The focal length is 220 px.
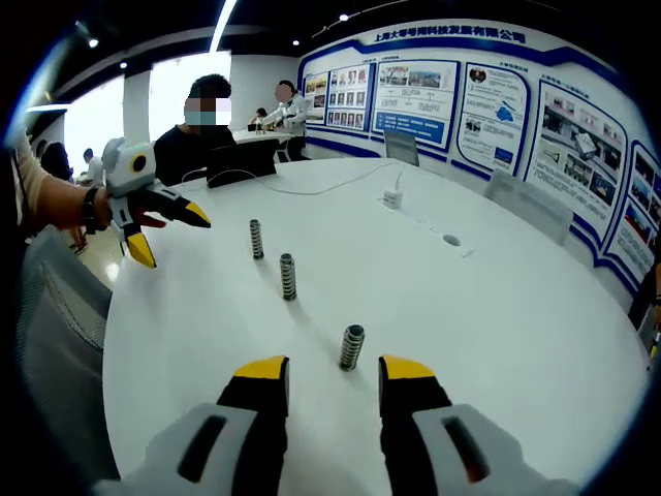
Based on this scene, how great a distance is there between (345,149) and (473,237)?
10.301 ft

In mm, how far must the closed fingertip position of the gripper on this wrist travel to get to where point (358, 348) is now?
36

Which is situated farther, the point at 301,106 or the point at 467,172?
the point at 301,106

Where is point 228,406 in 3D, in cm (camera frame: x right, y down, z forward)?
(-3.9, 5.5, 5.9)

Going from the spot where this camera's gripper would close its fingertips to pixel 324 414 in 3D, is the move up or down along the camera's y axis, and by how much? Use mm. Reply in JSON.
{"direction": "down", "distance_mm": 66}

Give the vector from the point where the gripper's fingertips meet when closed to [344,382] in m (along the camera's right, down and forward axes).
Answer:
(0.004, 0.049, 0.042)

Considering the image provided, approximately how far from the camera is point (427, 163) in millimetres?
2071

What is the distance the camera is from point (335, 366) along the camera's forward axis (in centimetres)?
18.1

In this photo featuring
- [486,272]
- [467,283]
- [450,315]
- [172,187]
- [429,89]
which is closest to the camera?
[450,315]

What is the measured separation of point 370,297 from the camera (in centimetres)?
25.7

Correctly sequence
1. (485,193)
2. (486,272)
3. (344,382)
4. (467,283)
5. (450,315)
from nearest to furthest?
(344,382)
(450,315)
(467,283)
(486,272)
(485,193)

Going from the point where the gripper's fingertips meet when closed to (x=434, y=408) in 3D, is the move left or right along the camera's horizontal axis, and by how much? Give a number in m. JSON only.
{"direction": "right", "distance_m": 0.032}

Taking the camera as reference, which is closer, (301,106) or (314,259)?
(314,259)

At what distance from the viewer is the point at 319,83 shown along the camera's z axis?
2998 mm

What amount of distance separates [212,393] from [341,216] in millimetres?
372

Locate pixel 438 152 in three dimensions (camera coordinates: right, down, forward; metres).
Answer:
(1.079, -1.078, 1.899)

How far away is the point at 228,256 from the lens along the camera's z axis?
0.977 feet

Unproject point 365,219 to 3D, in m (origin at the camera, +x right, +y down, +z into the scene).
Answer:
(0.060, -0.072, 0.426)

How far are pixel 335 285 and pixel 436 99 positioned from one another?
7.798 ft

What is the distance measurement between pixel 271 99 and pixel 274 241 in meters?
4.61

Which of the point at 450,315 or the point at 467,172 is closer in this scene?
the point at 450,315

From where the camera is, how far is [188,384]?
0.456 ft

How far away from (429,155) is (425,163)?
111mm

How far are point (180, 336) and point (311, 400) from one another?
0.15 meters

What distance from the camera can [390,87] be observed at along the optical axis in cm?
199.2

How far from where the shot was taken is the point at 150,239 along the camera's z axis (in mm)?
316

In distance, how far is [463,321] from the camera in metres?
0.23
